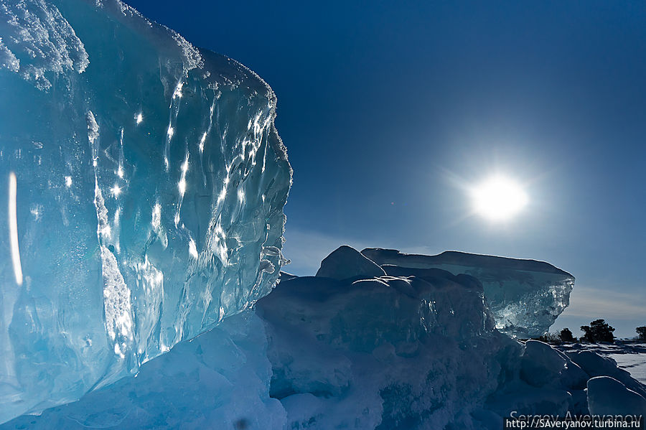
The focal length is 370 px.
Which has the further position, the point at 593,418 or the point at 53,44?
the point at 593,418

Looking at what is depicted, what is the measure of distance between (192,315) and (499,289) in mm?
9878

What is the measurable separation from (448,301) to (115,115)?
6.75 meters

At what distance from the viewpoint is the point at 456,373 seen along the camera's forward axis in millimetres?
6895

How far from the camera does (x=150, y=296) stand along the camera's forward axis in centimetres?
344

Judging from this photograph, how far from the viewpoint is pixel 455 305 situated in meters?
7.72

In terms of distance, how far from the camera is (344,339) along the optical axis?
616 cm

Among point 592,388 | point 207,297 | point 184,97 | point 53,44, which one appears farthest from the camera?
point 592,388

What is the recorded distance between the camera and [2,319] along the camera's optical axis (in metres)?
2.33

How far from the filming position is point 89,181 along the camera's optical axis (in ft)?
9.13

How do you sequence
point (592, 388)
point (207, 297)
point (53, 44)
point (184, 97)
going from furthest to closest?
1. point (592, 388)
2. point (207, 297)
3. point (184, 97)
4. point (53, 44)

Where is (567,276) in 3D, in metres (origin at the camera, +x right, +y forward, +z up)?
(7.24, 10.83, -1.81)

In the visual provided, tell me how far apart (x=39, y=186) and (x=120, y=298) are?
105 centimetres

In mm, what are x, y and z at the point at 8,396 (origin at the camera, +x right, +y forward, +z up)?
(-2086, 2424, -1204)

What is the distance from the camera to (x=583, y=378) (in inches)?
349

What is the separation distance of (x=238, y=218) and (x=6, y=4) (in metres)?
3.13

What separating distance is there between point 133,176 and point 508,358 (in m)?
8.76

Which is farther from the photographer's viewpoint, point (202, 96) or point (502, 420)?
point (502, 420)

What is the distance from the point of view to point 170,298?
382 cm

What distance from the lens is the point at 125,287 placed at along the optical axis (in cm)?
306

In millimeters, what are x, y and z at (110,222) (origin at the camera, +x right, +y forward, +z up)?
(-1716, 2959, -64)

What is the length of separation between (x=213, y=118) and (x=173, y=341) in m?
2.48
